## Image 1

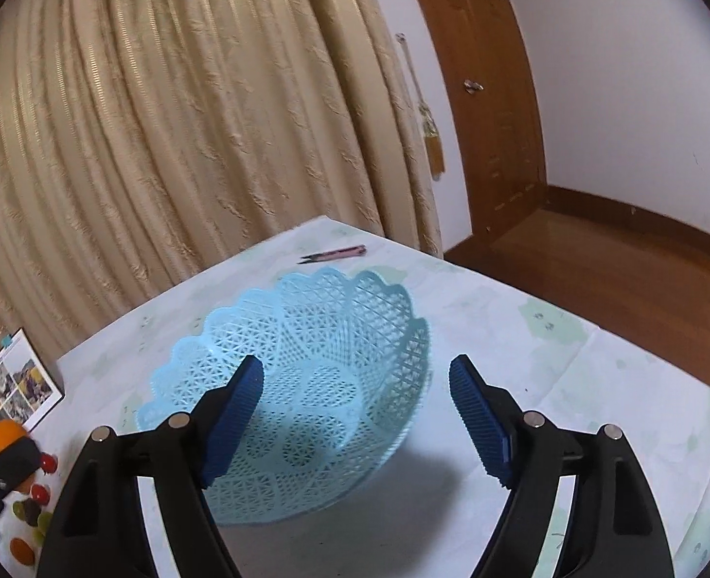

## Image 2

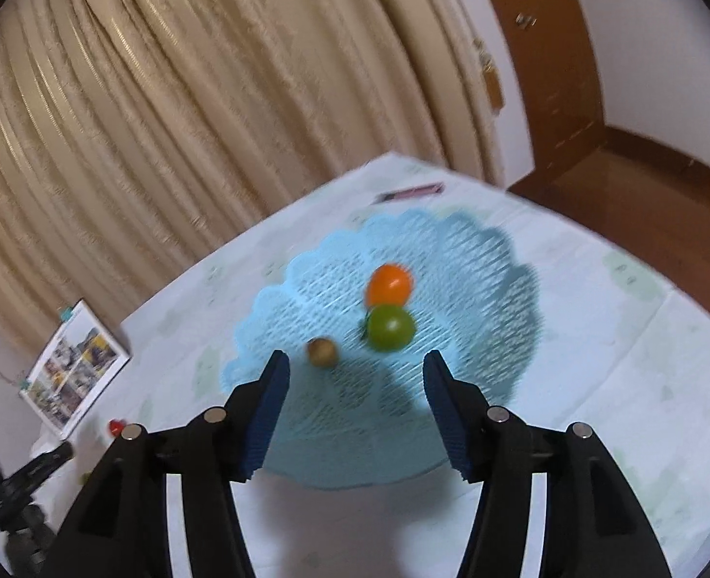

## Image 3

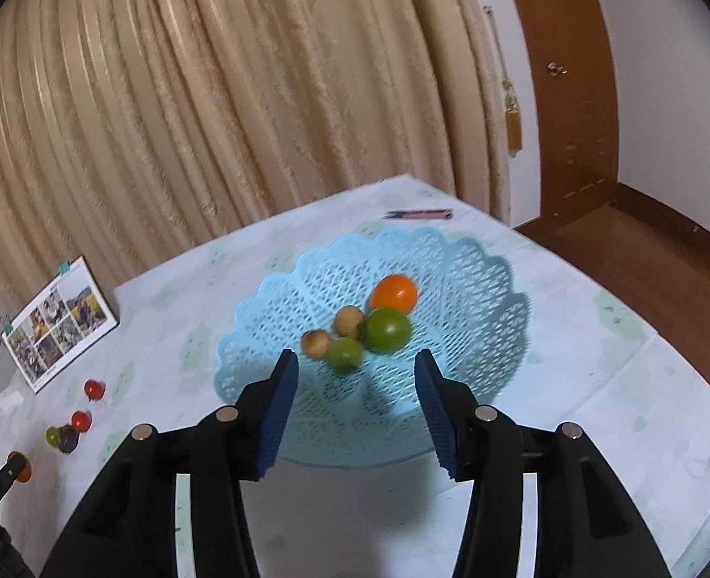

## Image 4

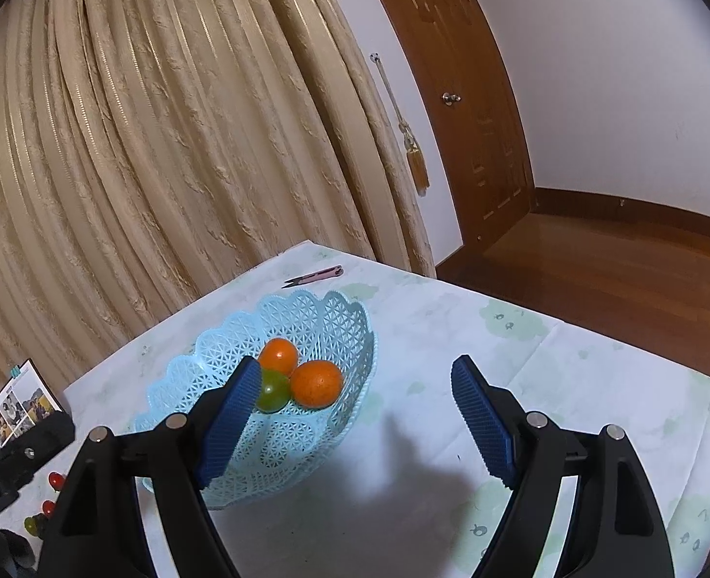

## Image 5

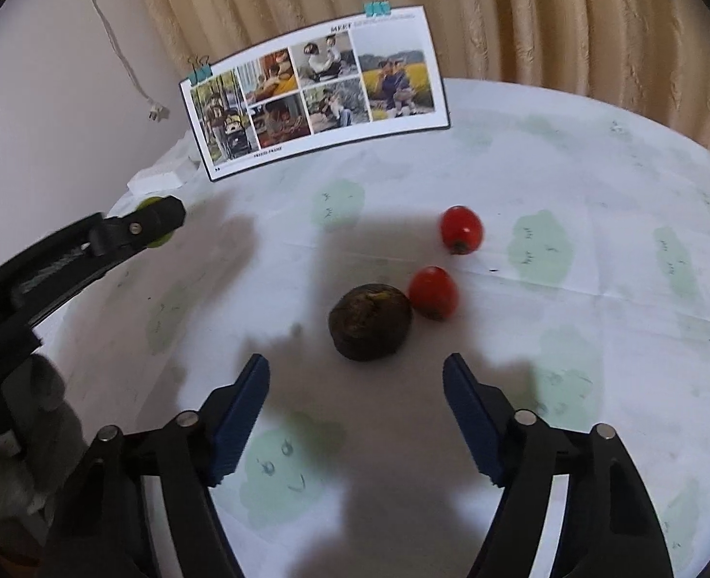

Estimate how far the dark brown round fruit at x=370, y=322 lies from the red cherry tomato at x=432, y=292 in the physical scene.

roughly 3.3 centimetres

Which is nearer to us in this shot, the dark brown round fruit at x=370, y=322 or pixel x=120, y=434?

pixel x=120, y=434

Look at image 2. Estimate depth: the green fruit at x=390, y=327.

roughly 19.8 centimetres

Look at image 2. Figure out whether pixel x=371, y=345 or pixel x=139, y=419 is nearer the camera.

pixel x=371, y=345

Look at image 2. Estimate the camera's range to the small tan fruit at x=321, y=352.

roughly 22.1 centimetres

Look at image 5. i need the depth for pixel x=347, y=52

roughly 23.5 centimetres

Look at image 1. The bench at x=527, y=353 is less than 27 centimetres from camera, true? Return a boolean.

true

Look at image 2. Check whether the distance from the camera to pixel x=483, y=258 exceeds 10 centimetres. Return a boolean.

true

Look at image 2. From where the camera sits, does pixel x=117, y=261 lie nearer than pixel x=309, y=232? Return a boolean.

false

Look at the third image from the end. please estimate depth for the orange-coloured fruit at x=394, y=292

roughly 23.7 centimetres

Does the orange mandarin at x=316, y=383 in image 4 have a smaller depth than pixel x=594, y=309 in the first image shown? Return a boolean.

true

